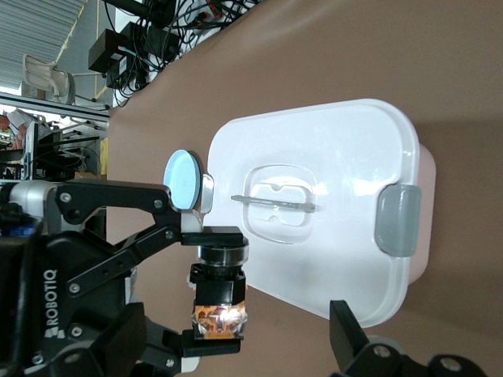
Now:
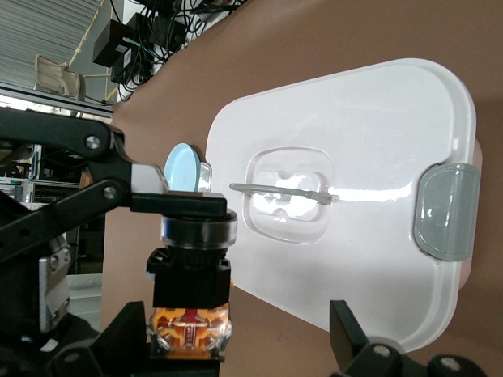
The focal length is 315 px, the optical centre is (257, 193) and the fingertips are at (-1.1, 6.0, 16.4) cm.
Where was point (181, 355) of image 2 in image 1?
[214, 336]
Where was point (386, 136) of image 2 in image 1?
[355, 160]
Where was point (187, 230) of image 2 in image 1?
[216, 254]
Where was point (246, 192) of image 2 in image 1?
[245, 201]
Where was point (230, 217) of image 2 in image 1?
[244, 243]
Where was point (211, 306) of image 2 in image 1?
[233, 303]
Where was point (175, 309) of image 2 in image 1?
[209, 306]
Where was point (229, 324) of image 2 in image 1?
[246, 315]
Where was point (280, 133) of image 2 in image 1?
[272, 152]
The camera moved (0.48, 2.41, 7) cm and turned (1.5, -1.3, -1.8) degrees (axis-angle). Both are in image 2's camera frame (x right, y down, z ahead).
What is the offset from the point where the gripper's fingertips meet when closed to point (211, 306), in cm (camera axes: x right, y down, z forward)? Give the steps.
Same point in image 1: (233, 303)
Lens distortion: small, but the parallax is too slight for a reliable depth
Depth ≈ 14.9 cm
Right of the camera = (x − centre x) × depth / focal length = (211 − 257) × 14.9 / 315 = -2.2 cm
Down from the camera = (y − centre y) × depth / focal length = (306 − 193) × 14.9 / 315 = 5.3 cm
From the fingertips = (right, down, depth) − fingertips = (-2.2, 5.3, 14.9) − (-1.1, 6.0, 16.4) = (-1.1, -0.7, -1.5) cm
Between the fingers? yes
